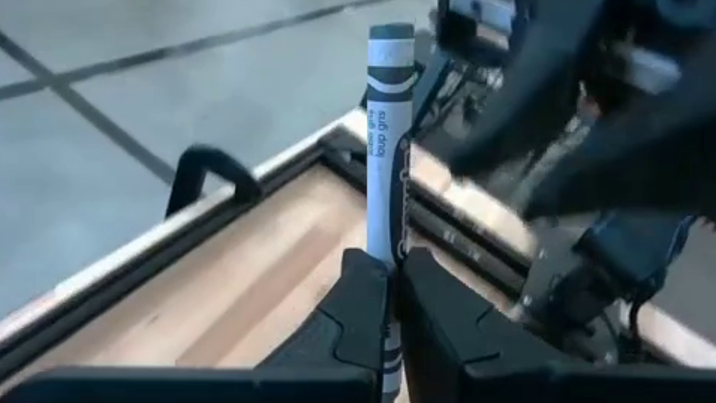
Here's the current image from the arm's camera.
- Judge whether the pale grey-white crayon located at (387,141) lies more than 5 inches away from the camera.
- nope
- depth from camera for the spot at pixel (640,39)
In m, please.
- about 0.159 metres
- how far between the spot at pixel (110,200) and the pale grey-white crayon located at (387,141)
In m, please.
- about 1.682 metres
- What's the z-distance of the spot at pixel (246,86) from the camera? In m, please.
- about 2.387 metres
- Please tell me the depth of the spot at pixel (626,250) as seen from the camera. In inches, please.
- about 20.0 inches
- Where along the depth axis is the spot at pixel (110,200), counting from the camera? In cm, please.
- about 156.4 centimetres
